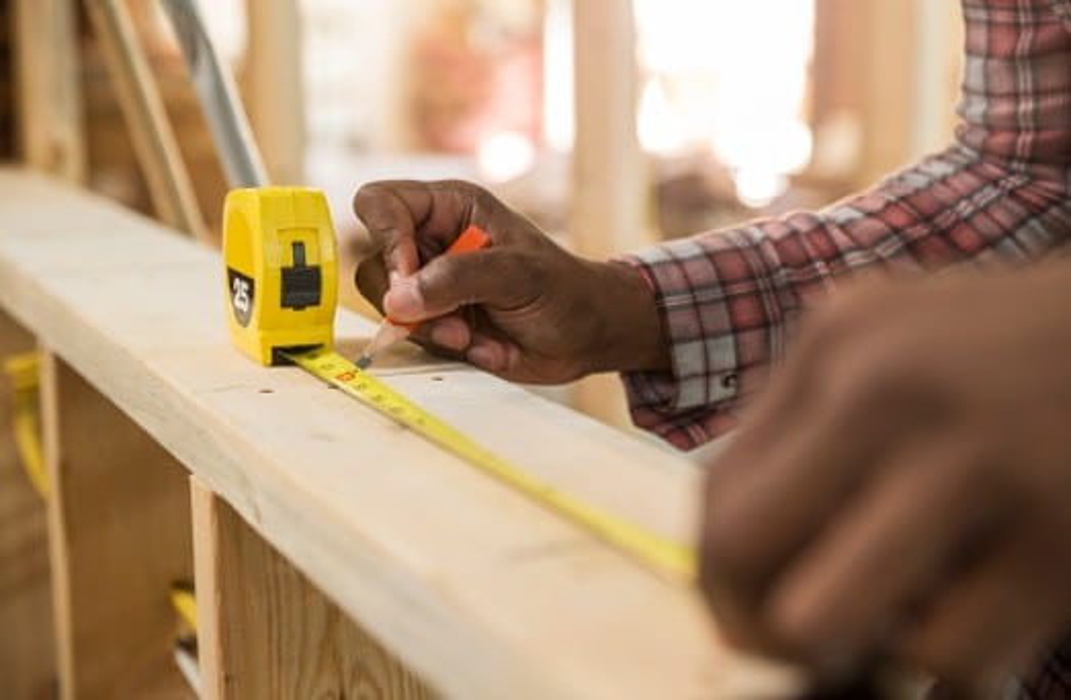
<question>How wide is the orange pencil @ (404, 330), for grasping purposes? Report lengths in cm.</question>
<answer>To fit around the orange pencil @ (404, 330), the fingers should spread 1.4 cm.</answer>
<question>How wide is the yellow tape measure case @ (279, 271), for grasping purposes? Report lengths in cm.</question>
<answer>To fit around the yellow tape measure case @ (279, 271), the fingers should spread 4.8 cm.</answer>
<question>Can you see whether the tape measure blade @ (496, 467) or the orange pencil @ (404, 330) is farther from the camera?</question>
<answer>Of the tape measure blade @ (496, 467) and the orange pencil @ (404, 330), the one sitting further away is the orange pencil.</answer>
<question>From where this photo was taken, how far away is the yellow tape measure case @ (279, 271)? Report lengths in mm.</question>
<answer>The z-distance from the camera to the yellow tape measure case @ (279, 271) is 969 mm.</answer>
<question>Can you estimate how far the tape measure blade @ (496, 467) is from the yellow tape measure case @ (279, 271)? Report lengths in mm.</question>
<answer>Taking depth into account, the yellow tape measure case @ (279, 271) and the tape measure blade @ (496, 467) are 194 mm apart.</answer>
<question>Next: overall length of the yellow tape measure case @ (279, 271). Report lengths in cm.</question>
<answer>The longest visible dimension of the yellow tape measure case @ (279, 271) is 7.6 cm.</answer>
